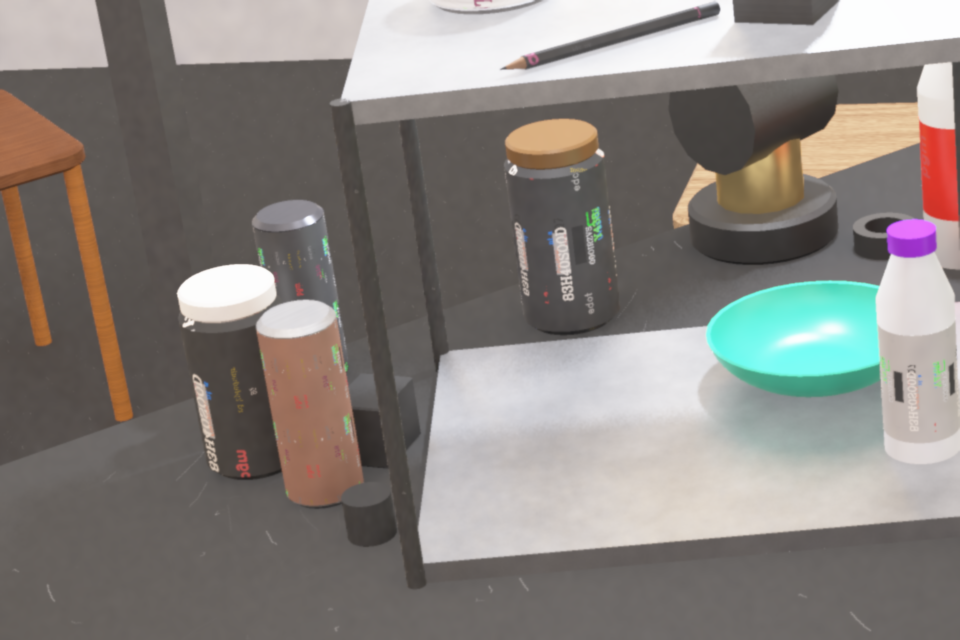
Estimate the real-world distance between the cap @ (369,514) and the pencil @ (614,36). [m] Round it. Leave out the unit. 0.4
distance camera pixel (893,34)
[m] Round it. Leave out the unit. 1.3
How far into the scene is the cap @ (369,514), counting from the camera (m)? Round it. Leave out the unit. 1.5
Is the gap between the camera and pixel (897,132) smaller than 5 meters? yes
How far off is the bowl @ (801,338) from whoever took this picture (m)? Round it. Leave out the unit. 1.7
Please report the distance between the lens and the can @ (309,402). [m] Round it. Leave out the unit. 1.5
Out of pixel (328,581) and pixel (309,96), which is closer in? pixel (328,581)
